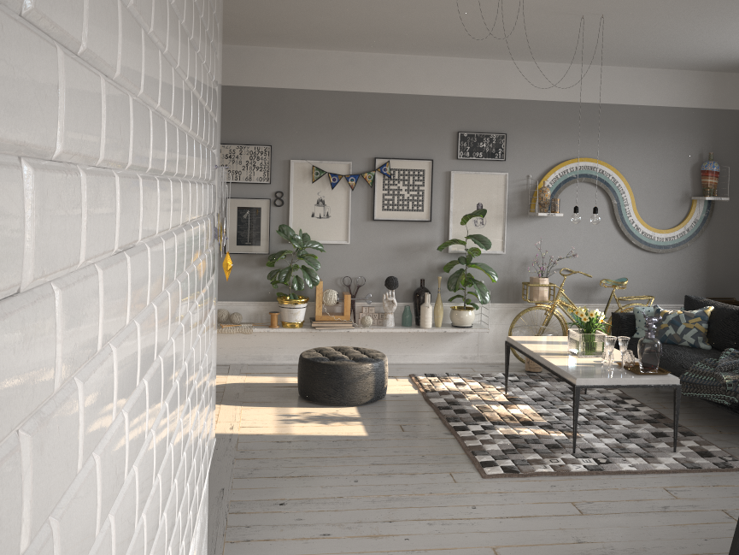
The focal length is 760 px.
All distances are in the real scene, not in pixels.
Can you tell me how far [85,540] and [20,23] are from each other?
1.98 feet

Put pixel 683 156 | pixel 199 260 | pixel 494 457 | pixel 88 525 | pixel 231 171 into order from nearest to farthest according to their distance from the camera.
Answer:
pixel 88 525
pixel 199 260
pixel 494 457
pixel 231 171
pixel 683 156

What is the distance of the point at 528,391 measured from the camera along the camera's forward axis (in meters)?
6.45

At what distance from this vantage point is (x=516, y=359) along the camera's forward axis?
764 centimetres

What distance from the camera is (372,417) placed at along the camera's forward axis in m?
5.66

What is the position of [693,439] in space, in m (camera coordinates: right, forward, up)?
(2.24, 5.29, -1.11)

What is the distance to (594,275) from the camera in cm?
767

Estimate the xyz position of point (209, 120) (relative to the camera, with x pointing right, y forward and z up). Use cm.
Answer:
(-54, 253, 53)

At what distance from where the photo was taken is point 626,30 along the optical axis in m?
5.84

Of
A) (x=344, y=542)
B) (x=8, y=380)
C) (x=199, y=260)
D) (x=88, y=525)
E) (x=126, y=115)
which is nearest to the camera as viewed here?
(x=8, y=380)

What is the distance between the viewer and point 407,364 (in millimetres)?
7423

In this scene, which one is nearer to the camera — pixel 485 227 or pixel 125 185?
pixel 125 185

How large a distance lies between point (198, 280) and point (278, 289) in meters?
5.00

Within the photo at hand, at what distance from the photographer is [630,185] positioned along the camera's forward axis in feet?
25.0

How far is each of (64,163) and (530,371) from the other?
265 inches

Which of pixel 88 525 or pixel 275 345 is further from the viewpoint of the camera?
pixel 275 345

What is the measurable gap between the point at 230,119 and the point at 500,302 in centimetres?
318

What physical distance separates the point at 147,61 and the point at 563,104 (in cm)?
674

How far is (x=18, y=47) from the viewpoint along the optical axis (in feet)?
2.02

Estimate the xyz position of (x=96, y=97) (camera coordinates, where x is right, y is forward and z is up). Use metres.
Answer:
(-0.33, 0.90, 0.21)

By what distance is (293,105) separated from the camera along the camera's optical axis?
7.08 m

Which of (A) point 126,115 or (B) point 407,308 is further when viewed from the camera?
(B) point 407,308

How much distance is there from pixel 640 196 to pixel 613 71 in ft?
4.24
